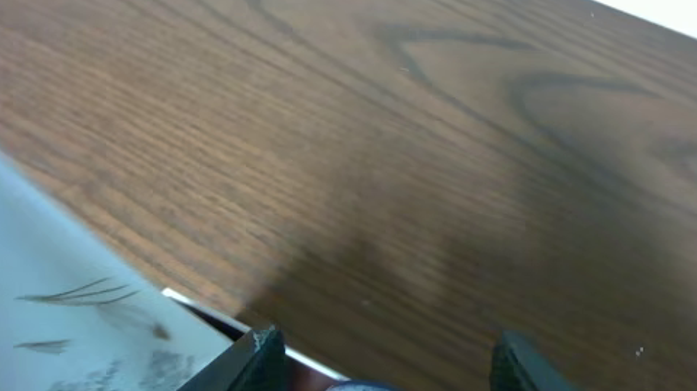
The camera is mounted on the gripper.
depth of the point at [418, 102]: 11.8 inches.
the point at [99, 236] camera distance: 10.5 inches.
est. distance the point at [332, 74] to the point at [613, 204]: 7.5 inches.
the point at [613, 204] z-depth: 10.7 inches.
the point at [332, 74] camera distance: 12.1 inches.
